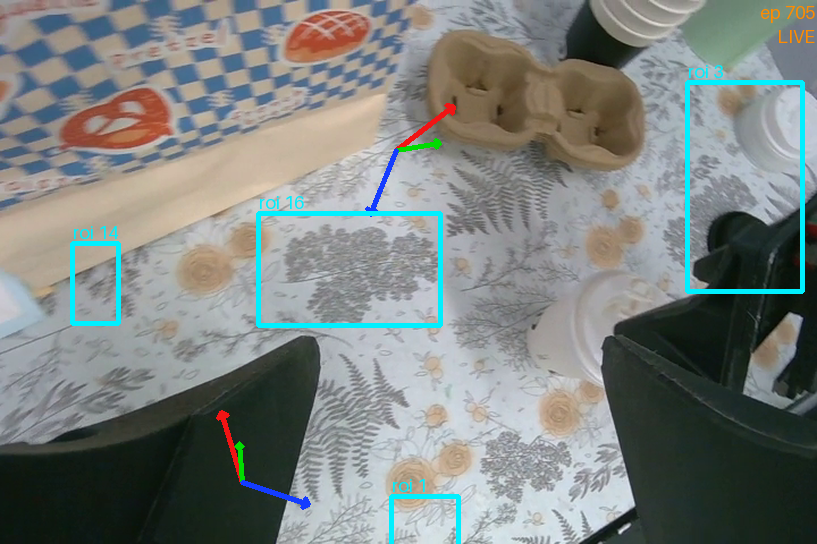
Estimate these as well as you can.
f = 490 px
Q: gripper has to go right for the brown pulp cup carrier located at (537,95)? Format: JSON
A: {"answer": true}
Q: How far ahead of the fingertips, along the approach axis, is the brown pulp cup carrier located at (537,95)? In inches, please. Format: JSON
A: {"answer_in": 13}
